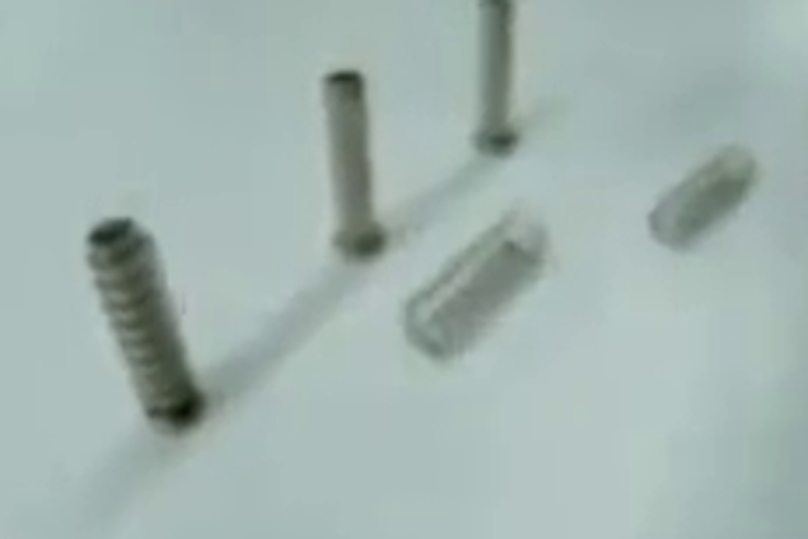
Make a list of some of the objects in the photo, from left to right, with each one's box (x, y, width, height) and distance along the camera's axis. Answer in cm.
1. gray metal rod: [87, 217, 116, 213], 15.1 cm
2. gray metal rod: [322, 70, 63, 189], 22.6 cm

